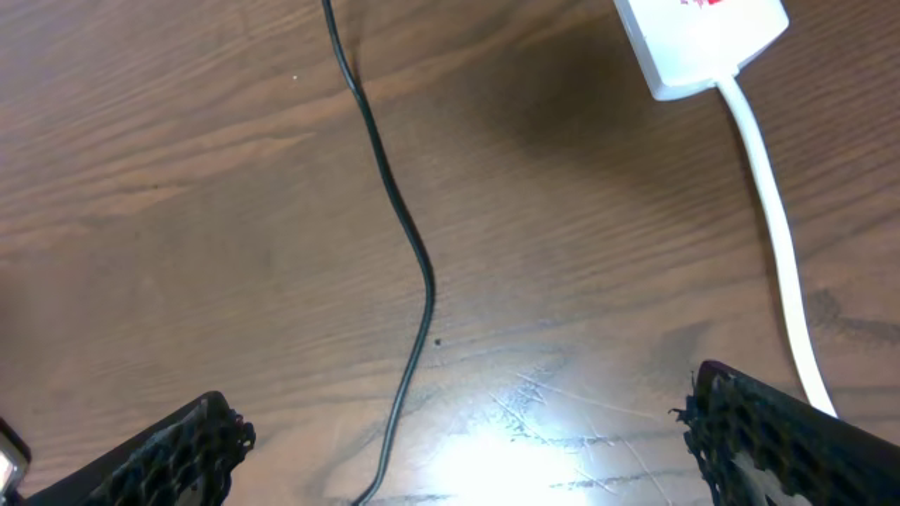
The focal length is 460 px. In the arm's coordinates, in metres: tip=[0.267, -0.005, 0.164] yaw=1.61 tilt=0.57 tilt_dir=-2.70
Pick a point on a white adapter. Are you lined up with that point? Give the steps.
White adapter: pixel (698, 37)
Where the gripper would land: (519, 338)
Gap right in the picture: about 0.090 m
Gap up in the picture: about 0.150 m
Picture right, in the arm's axes = (cos(yaw), sin(yaw)) = (cos(1.61), sin(1.61)) = (-0.039, 0.999)
Picture up, in the arm's axes = (-sin(yaw), cos(yaw)) = (-0.999, -0.039)
Move = gap right * picture right + gap up * picture up = 0.090 * (-0.039, 0.999) + 0.150 * (-0.999, -0.039) = (-0.153, 0.084) m
Target = tip + move = (0.267, -0.005) + (-0.153, 0.084) = (0.114, 0.079) m
Length of the move = sqrt((-0.153)^2 + 0.084^2) = 0.175 m
Lined up (within 0.02 m)? 0.175 >= 0.02, so no
